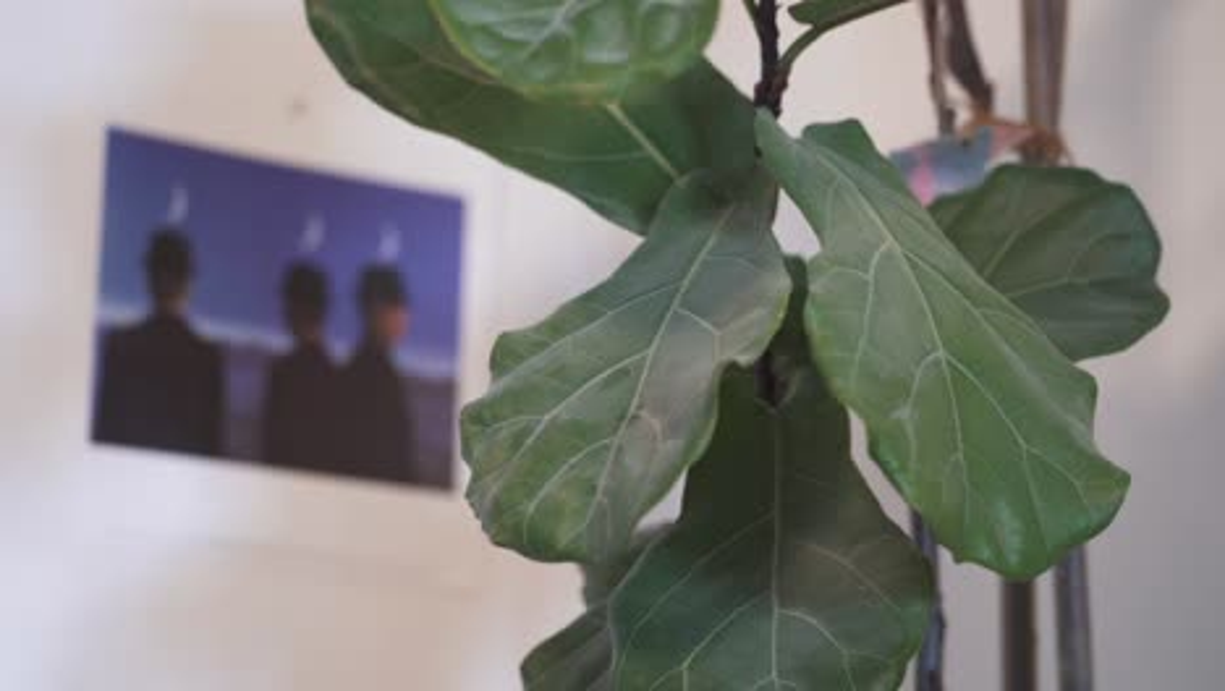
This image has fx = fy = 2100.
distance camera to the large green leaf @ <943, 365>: 1032 millimetres
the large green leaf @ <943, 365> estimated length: 260 millimetres
